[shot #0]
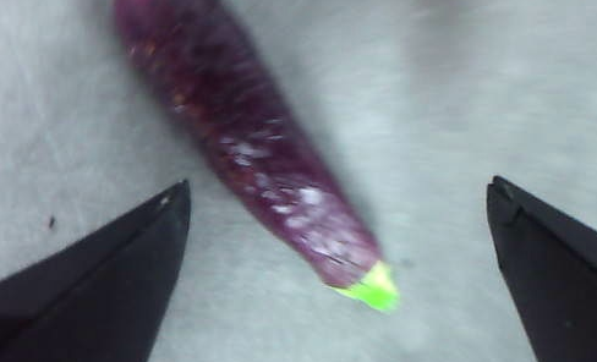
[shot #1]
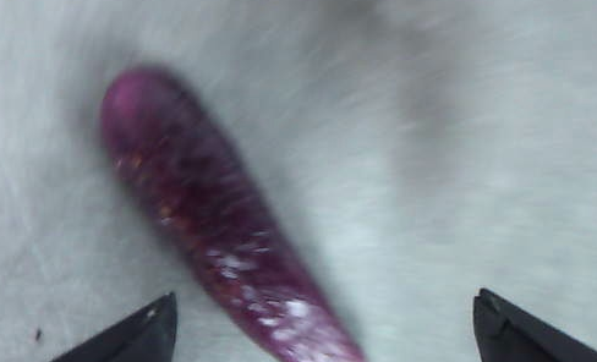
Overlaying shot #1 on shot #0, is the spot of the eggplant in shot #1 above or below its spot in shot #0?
below

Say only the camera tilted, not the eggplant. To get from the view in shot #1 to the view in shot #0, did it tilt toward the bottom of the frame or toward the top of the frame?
toward the bottom of the frame

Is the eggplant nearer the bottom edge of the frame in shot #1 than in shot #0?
yes

